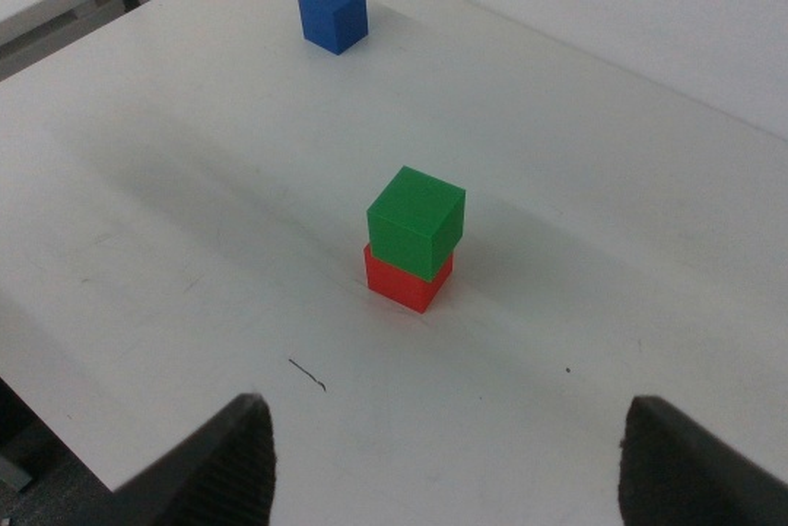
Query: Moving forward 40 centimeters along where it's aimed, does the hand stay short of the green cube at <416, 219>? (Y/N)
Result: N
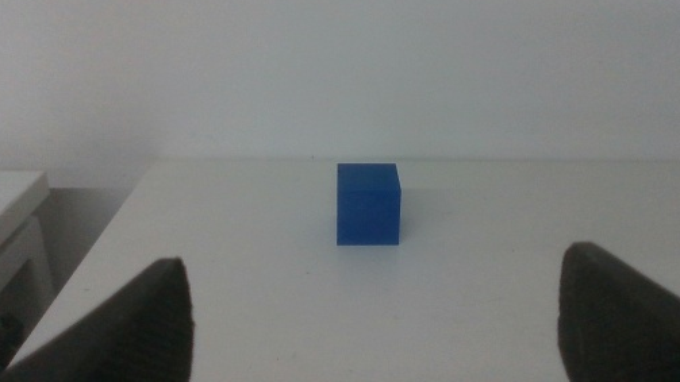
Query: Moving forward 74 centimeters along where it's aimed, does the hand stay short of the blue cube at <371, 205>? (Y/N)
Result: N
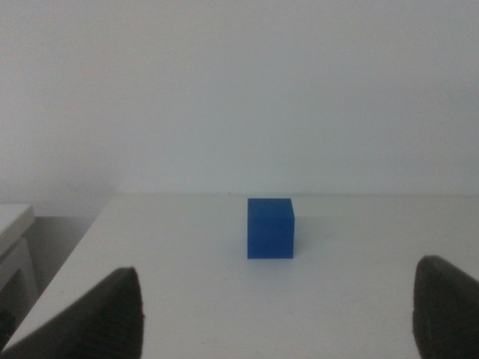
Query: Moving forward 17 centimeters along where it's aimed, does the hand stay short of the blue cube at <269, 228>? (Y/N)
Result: Y
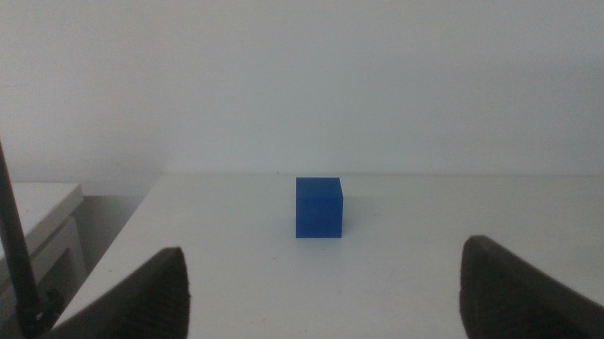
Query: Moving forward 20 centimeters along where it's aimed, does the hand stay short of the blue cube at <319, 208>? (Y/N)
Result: Y
